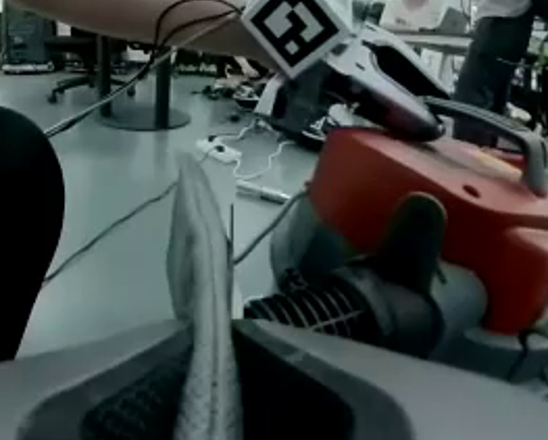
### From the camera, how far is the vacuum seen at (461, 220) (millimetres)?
Approximately 173 mm.

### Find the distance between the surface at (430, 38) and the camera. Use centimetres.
About 191 cm from the camera.

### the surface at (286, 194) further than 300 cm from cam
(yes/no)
no

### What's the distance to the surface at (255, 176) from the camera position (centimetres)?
About 123 cm from the camera.

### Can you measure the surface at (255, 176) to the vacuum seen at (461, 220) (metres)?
Straight line: 1.08 m.

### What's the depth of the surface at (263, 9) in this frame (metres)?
Around 0.21 m.

